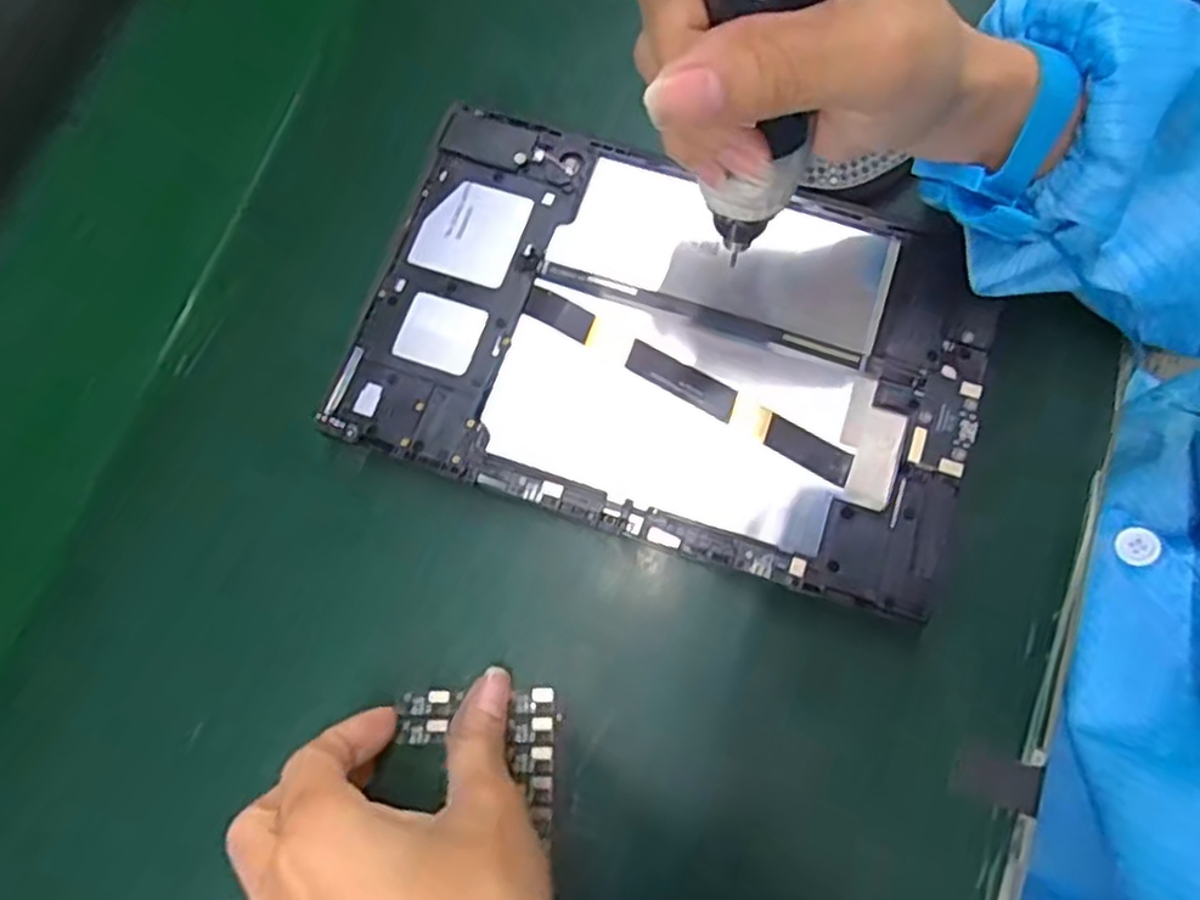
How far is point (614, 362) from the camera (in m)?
0.310
